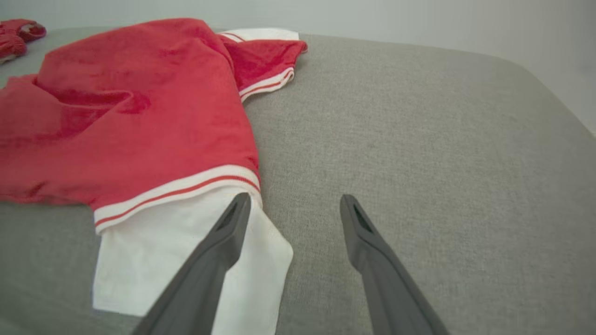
Q: What's the camera's distance to the garment @ 131,117, in m? Number only.
A: 0.208
Q: Find the distance between the surface at 502,24 and the camera. (in m) Number only.
A: 0.497
Q: From the garment @ 131,117, how far is the surface at 177,50, in m? Number only.
A: 0.078
Q: Of the two, the surface at 274,42 and the surface at 361,167, which is closest to the camera?
A: surface at 361,167
Q: nearer the camera? the surface at 393,113 or the surface at 478,233
A: surface at 478,233
